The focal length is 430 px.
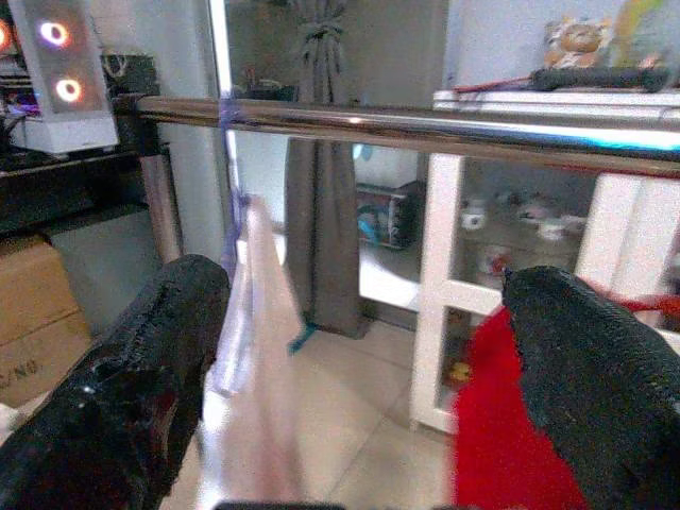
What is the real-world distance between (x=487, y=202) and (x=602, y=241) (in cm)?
23.4

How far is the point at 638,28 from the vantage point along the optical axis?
0.812m

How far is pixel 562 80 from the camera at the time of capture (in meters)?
0.715

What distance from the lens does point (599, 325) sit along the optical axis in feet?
0.236

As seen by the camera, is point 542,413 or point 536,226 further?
point 536,226

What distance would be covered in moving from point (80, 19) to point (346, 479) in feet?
4.476

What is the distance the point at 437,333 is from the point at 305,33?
839 mm

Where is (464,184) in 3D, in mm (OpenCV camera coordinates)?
(248, -127, 839)

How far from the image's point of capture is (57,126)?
1.154 meters

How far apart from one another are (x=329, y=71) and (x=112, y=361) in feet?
3.874

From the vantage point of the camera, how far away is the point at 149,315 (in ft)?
0.232

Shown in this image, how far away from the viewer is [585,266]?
2.417 feet

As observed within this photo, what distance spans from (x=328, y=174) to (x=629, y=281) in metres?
0.748

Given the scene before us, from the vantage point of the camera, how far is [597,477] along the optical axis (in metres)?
0.069

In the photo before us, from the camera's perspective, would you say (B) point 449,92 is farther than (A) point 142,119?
Yes

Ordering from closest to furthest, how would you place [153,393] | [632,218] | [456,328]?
[153,393], [632,218], [456,328]

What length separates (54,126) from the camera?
1.148 meters

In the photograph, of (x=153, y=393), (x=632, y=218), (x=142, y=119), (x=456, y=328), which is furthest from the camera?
(x=456, y=328)

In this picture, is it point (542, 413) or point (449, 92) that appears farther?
point (449, 92)

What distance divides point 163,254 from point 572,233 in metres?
0.717

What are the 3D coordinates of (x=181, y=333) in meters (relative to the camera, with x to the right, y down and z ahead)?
(-0.027, 0.014, 0.073)

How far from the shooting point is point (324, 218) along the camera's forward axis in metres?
1.255

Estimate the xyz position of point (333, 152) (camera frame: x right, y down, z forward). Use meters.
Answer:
(-0.016, -0.262, 1.163)
